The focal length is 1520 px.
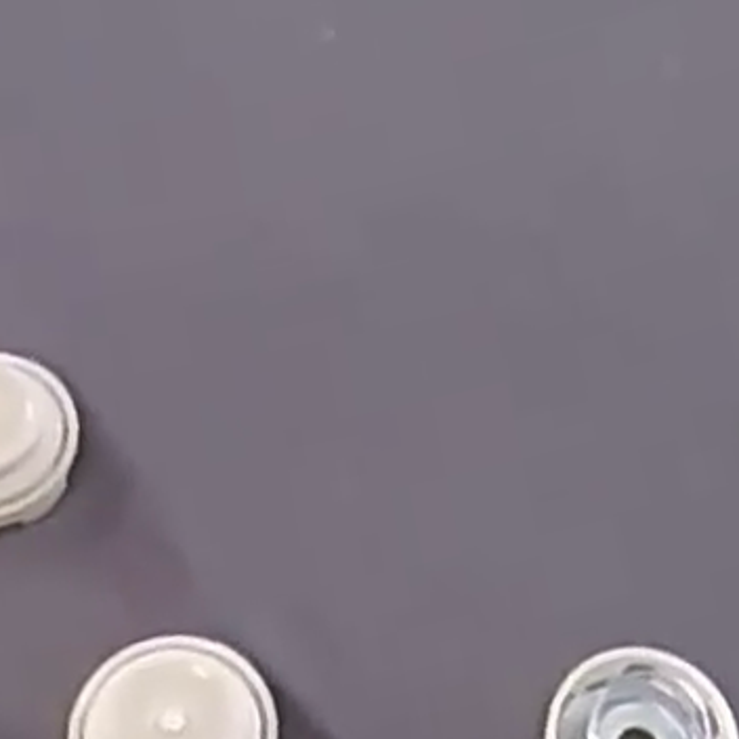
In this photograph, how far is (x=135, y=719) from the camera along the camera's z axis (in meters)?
0.467

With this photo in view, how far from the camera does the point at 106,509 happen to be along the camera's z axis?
1.763ft

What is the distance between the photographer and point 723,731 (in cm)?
49.8

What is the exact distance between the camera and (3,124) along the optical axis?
0.635 metres

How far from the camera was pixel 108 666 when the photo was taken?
48.8cm

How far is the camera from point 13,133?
2.086 ft

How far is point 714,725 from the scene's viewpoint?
19.68 inches

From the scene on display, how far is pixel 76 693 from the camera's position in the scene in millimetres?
484
